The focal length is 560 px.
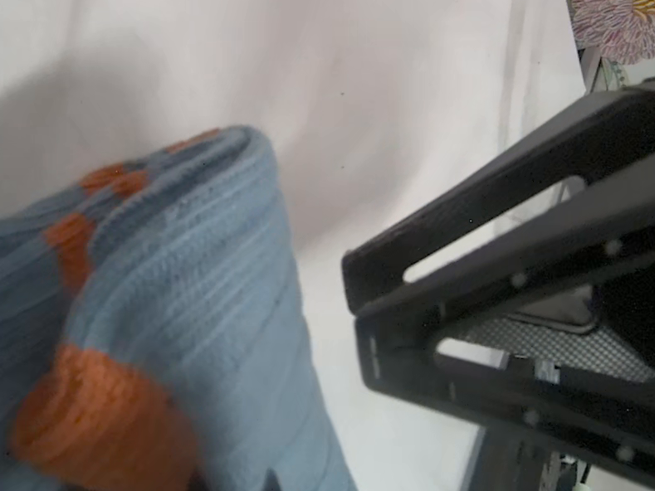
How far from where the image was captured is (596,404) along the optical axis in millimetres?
132

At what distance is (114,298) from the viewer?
73 millimetres

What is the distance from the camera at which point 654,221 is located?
0.343 ft

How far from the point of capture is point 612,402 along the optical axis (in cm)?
13.2

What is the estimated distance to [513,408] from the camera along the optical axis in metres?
0.13

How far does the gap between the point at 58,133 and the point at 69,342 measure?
0.143 ft

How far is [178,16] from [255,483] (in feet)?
0.31

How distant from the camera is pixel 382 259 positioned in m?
0.14

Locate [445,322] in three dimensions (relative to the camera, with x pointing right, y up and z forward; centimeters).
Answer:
(2.3, -1.4, 12.5)

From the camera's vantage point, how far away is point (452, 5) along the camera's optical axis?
0.854ft

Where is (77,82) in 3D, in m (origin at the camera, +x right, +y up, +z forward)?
(-0.049, 0.030, 0.101)

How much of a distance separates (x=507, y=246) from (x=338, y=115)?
8.0 cm

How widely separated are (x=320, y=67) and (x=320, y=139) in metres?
0.02

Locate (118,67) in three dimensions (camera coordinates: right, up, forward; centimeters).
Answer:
(-4.4, 3.5, 10.9)

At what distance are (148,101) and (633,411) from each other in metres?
0.12

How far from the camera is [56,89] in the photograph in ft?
0.32

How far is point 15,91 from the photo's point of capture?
91 mm
